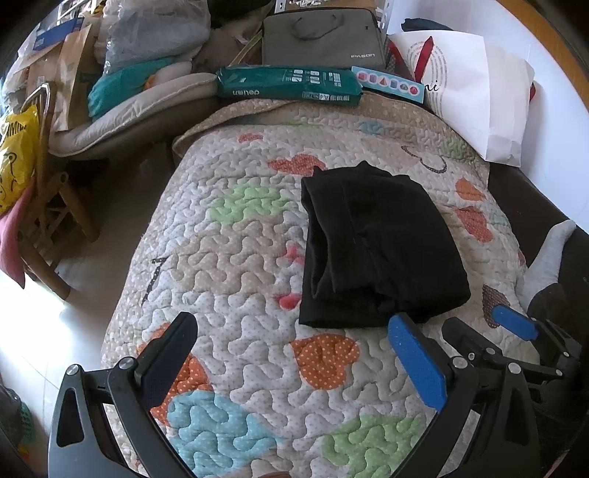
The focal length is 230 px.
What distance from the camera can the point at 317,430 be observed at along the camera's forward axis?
13.9cm

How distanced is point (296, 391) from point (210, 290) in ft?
0.40

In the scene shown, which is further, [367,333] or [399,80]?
[399,80]

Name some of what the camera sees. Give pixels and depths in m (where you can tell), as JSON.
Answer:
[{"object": "quilted heart-pattern bedspread", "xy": [239, 257], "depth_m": 0.229}, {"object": "grey laptop bag", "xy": [324, 37]}, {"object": "green packet", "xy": [287, 86], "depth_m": 0.397}, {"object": "wooden chair", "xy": [48, 206]}, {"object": "white paper bag", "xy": [475, 92]}, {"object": "light blue box", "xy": [387, 83], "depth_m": 0.450}]

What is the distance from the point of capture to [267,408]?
0.15 metres

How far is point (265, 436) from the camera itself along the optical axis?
0.13 metres

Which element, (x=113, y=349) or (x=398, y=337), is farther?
(x=113, y=349)

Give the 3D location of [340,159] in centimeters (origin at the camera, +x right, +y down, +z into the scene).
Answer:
(8.2, -15.2, 36.4)

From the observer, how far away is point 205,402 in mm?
144

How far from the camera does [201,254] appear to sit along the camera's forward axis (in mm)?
229

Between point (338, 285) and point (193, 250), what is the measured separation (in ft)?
0.52

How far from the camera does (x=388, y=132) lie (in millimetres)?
462

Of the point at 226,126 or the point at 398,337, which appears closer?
the point at 398,337

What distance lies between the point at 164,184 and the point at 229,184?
71.5cm

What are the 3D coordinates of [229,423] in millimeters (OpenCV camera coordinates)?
(-51, 142, 136)

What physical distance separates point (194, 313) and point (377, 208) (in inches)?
8.29

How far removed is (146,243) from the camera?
256 millimetres

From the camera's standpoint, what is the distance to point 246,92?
406 mm
